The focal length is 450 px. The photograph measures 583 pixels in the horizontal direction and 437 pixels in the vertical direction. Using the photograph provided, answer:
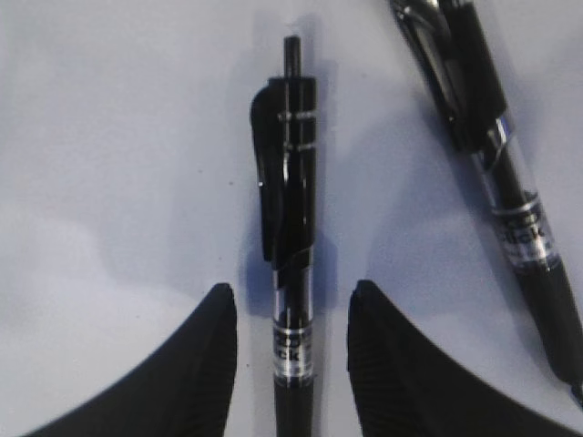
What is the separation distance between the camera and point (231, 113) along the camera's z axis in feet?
0.375

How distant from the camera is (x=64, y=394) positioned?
146mm

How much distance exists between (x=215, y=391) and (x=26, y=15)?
0.099m

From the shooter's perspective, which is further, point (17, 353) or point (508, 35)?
point (17, 353)

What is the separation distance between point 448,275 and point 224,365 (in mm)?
66

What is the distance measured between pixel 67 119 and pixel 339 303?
3.51 inches

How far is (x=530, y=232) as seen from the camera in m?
0.110

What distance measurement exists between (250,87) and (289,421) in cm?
9.6

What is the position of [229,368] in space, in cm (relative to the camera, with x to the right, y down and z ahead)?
(-1.5, 3.9, 10.5)

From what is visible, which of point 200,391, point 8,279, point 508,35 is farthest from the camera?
point 8,279

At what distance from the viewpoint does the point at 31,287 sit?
0.134 meters

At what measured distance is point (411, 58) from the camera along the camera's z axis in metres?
0.108

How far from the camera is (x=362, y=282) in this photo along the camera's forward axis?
0.379 ft

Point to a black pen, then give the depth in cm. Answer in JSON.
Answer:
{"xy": [291, 218], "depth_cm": 11.2}

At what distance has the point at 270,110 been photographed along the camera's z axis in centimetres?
10.4

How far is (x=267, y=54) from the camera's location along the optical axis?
0.358ft

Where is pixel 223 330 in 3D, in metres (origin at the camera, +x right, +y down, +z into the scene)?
(-0.015, 0.029, 0.099)
